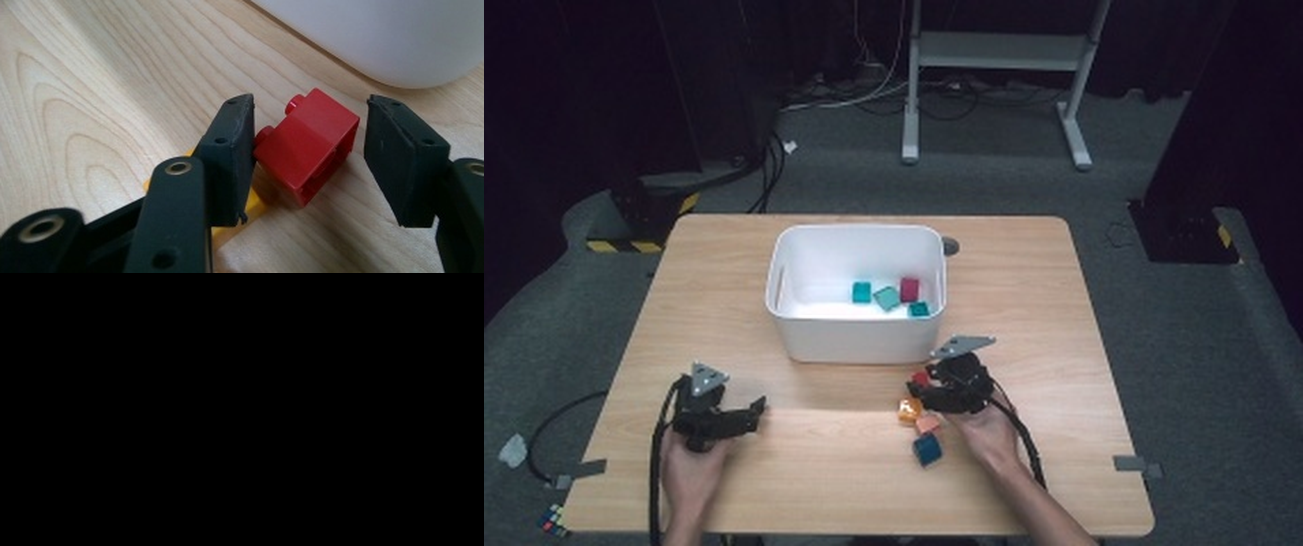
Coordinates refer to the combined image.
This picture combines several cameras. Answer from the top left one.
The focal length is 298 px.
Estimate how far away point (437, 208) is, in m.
0.073
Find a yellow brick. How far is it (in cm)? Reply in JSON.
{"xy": [252, 209], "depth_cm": 9.8}
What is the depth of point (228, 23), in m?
0.164
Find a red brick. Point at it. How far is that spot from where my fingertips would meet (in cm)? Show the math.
Where the fingertips would meet: at (310, 126), depth ≈ 11.2 cm
Red brick: at (308, 146), depth ≈ 8.7 cm
Forward = object depth - fingertip depth = 8.7 - 11.2 = -2.5 cm
Right of the fingertips ≈ -0.2 cm
Down from the fingertips ≈ 0.4 cm
Total distance = √(forward² + right² + down²) = √((-2.5)² + (-0.2)² + 0.4²) = 2.5 cm
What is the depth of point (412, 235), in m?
0.106
